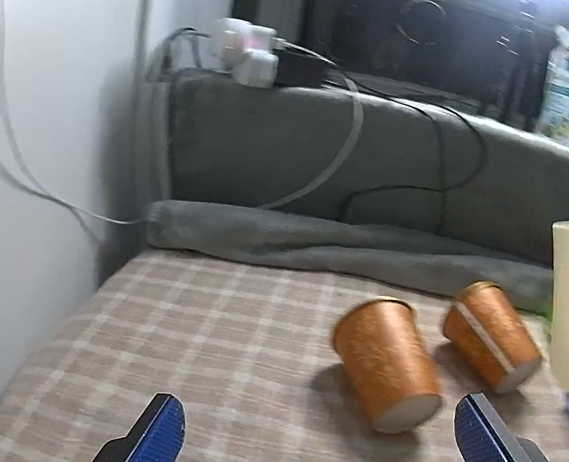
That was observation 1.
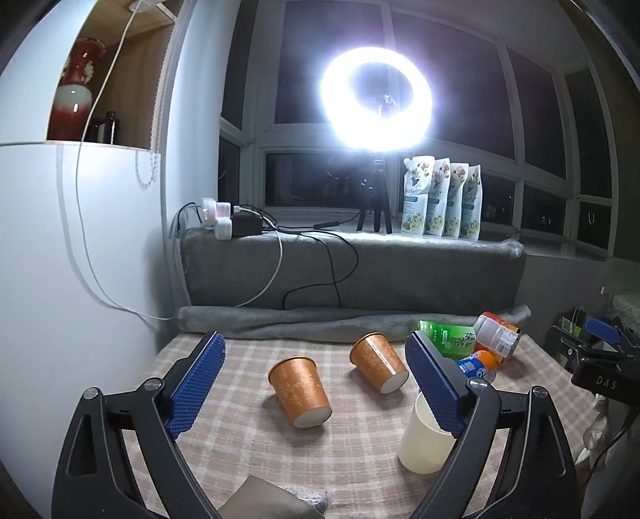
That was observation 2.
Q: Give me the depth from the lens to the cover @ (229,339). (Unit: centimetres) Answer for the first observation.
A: about 34.0 cm
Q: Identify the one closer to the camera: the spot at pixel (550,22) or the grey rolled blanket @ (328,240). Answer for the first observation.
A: the grey rolled blanket @ (328,240)
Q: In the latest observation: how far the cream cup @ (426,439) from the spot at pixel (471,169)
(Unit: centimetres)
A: about 72.3 cm
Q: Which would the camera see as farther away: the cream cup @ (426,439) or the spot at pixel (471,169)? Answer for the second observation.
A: the spot at pixel (471,169)
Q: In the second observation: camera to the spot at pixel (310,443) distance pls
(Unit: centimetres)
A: about 24.6 cm
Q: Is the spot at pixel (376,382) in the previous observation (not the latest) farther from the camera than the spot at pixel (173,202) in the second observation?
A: no
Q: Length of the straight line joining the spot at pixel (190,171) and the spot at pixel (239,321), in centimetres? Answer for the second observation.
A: about 41.4 cm
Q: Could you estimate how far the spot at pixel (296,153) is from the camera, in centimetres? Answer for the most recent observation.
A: about 116.0 cm
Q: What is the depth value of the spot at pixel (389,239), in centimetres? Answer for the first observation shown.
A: about 45.7 cm
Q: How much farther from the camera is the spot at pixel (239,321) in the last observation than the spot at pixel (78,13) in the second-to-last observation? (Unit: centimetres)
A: 13.7 cm
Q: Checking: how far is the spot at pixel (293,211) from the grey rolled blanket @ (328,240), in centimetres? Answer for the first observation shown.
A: about 6.5 cm
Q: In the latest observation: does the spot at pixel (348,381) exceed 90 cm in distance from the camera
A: no
